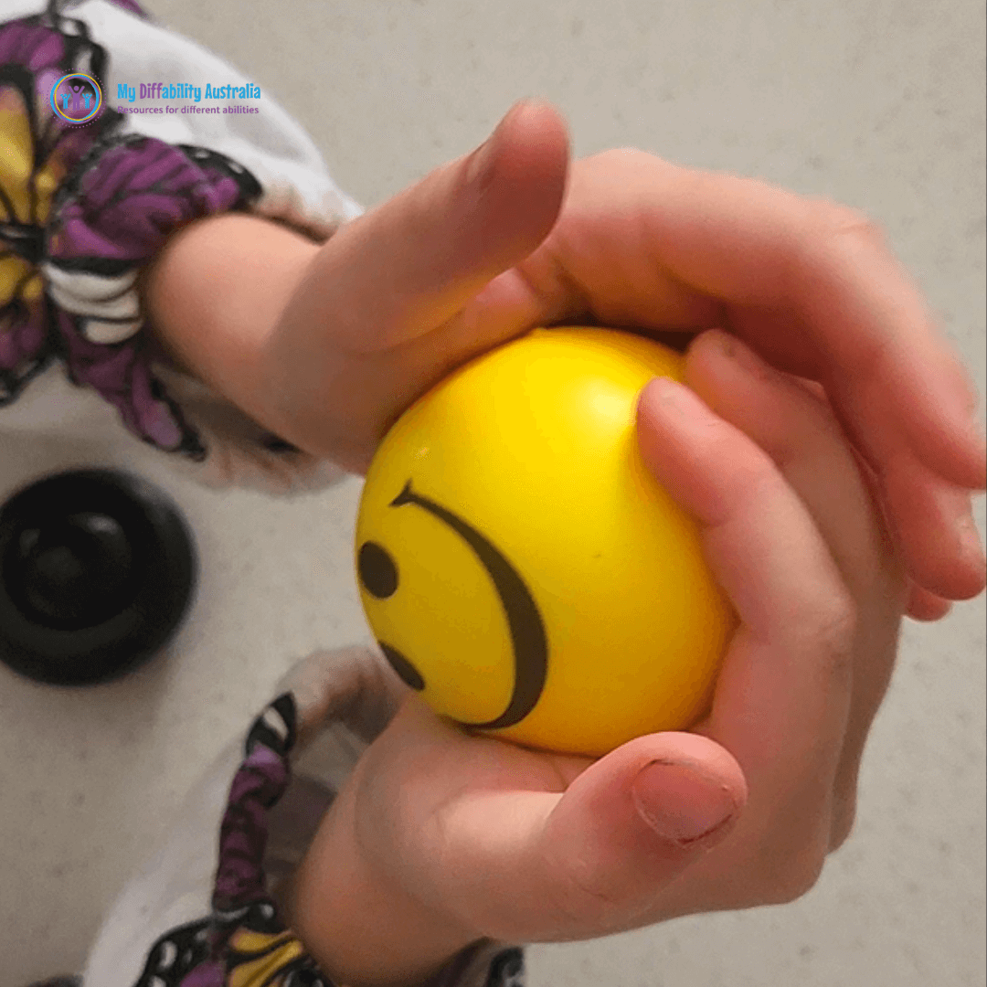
width of the yellow stress ball @ x=540, y=552: 6.1 cm
the yellow stress ball @ x=540, y=552 camera depth: 22.1 cm
